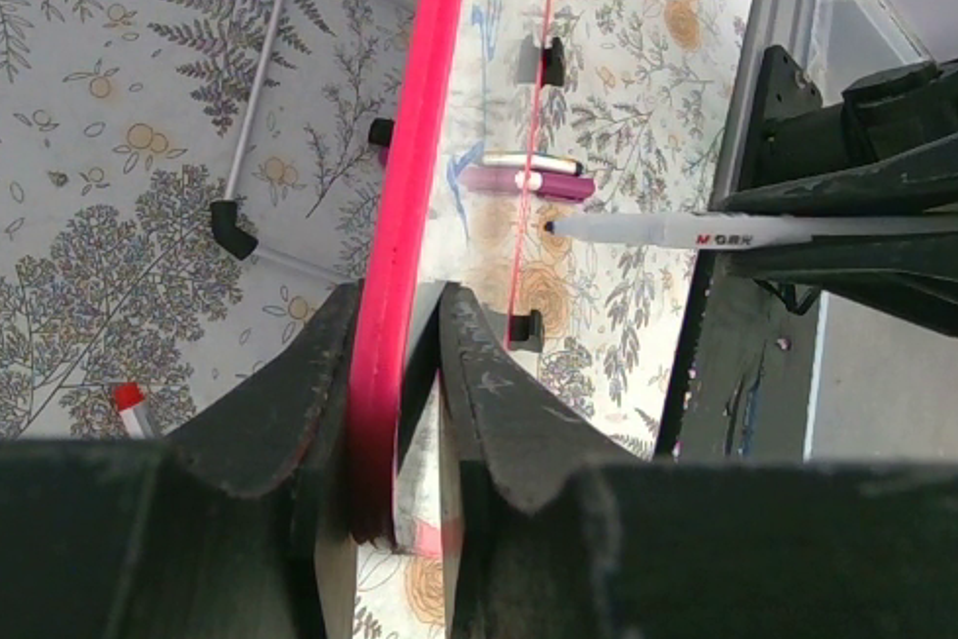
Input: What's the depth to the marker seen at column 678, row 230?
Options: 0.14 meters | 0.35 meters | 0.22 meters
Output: 0.22 meters
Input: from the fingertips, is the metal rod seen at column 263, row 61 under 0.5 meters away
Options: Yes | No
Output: Yes
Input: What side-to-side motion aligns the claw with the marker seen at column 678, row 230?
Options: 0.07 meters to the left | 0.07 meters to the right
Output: 0.07 meters to the right
